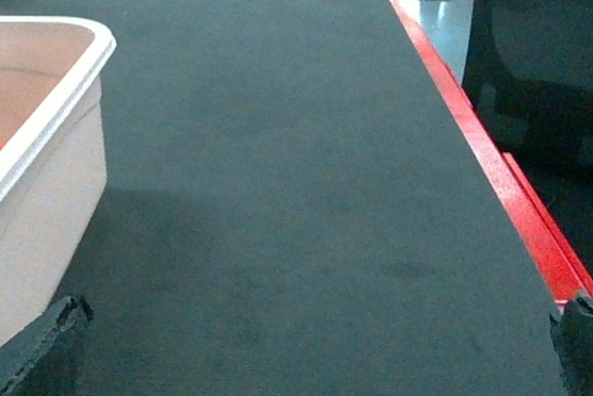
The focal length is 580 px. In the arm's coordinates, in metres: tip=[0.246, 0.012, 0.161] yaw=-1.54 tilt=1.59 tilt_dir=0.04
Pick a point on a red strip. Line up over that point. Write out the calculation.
Red strip: at (564, 274)
Where the gripper would land: below the image
Error right in the image ≈ 0.211 m
Error up in the image ≈ 0.274 m
Image right, in the arm's axes = (cos(yaw), sin(yaw)) = (cos(-1.54), sin(-1.54)) = (0.031, -1.000)
Image up, in the arm's axes = (-sin(yaw), cos(yaw)) = (1.000, 0.031)
Move = error right × image right + error up × image up = 0.211 × (0.031, -1.000) + 0.274 × (1.000, 0.031) = (0.281, -0.203) m
New position = tip + move = (0.246, 0.012) + (0.281, -0.203) = (0.527, -0.191) m
Distance to move = √(0.281² + (-0.203)²) = 0.347 m
Lined up before moving (within 0.02 m)? 0.347 ≥ 0.02, so no
